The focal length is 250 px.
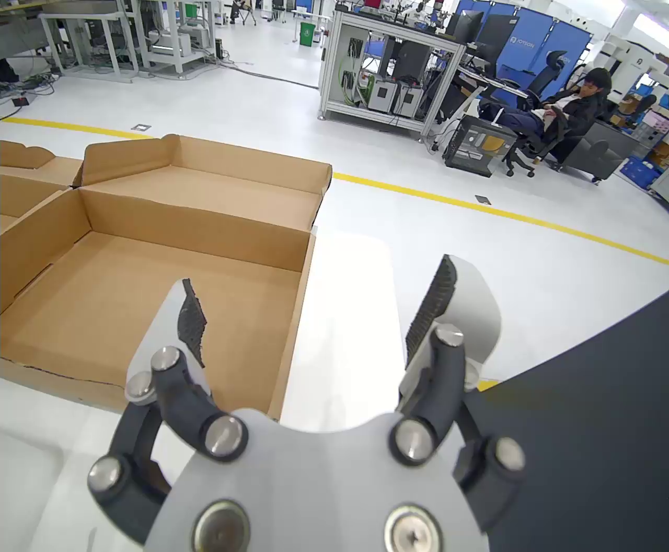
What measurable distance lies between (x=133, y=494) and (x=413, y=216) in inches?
76.33

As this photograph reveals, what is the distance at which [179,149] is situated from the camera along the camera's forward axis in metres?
0.480

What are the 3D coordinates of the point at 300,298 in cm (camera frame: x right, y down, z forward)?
(-2.2, 3.3, 24.1)

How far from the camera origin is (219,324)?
11.20 inches

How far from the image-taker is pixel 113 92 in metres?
2.519

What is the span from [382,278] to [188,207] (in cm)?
28.1

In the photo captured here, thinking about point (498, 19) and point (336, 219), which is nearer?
point (336, 219)

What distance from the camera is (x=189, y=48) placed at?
305.5cm

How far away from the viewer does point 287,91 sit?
323.2cm

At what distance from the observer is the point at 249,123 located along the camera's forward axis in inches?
95.54

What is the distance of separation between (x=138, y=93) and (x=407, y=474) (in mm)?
3718

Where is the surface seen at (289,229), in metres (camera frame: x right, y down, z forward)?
(-0.042, -0.044, 0.314)

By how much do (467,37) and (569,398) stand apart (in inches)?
132.40

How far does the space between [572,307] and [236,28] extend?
23.793 feet

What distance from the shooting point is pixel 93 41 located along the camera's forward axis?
305.9cm

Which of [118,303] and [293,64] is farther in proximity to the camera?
[293,64]

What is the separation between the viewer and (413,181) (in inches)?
86.16

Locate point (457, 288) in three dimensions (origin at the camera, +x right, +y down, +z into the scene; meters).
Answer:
(0.048, 0.009, 0.088)

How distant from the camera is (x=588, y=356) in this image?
569 mm

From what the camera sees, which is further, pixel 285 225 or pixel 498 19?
pixel 498 19

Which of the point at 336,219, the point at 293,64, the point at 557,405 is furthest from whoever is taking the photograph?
the point at 293,64

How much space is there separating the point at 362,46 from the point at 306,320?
3.017 metres

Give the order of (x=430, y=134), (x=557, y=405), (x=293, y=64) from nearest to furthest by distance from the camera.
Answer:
(x=557, y=405) → (x=430, y=134) → (x=293, y=64)
